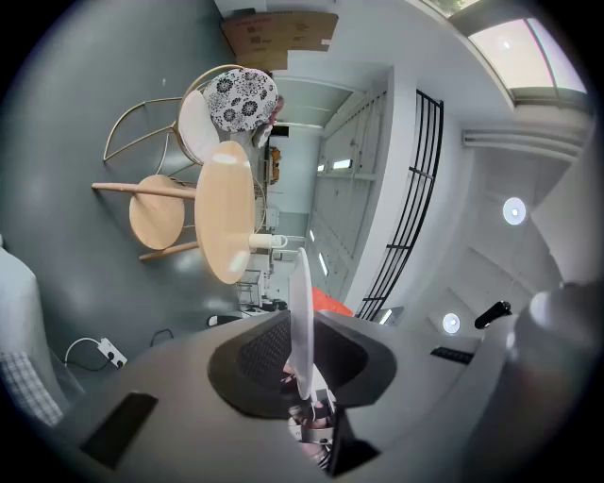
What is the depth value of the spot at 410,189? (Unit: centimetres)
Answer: 209 cm
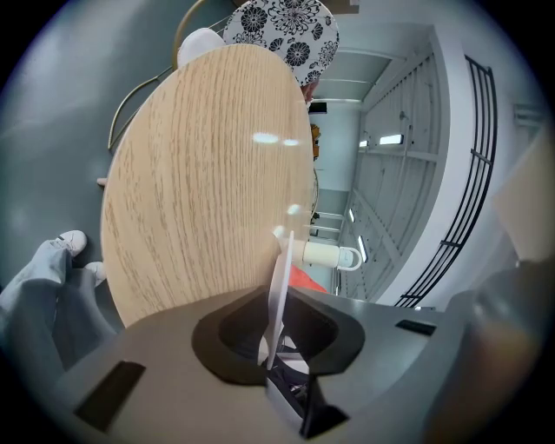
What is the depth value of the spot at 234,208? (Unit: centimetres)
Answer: 7 cm
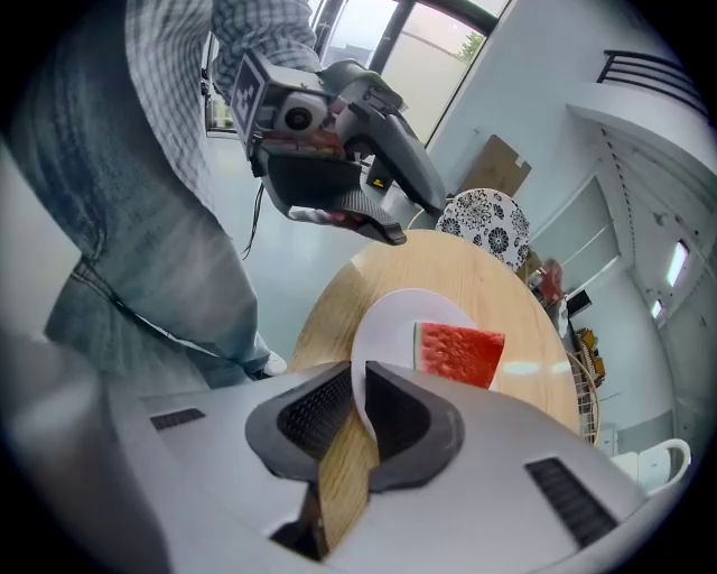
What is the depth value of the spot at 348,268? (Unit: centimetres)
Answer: 16 cm
